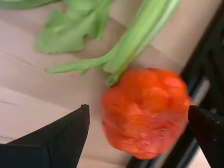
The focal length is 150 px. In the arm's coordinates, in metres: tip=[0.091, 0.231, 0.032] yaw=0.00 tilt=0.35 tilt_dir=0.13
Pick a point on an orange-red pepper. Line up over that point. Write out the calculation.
Orange-red pepper: at (143, 112)
Where the gripper would land: (139, 107)
Gap right in the picture ≈ 0.003 m
Gap up in the picture ≈ -0.004 m
Picture right, in the arm's axes = (cos(yaw), sin(yaw)) = (cos(0.00), sin(0.00)) = (1.000, 0.000)
Picture up, in the arm's axes = (-sin(yaw), cos(yaw)) = (0.000, 1.000)
Move = gap right × picture right + gap up × picture up = 0.003 × (1.000, 0.000) + (-0.004) × (0.000, 1.000) = (0.003, -0.004) m
Goal = tip + move = (0.091, 0.231) + (0.003, -0.004) = (0.094, 0.227) m
Distance to move = √(0.003² + (-0.004)²) = 0.005 m
Already lined up (within 0.02 m)? 0.005 < 0.02, so yes
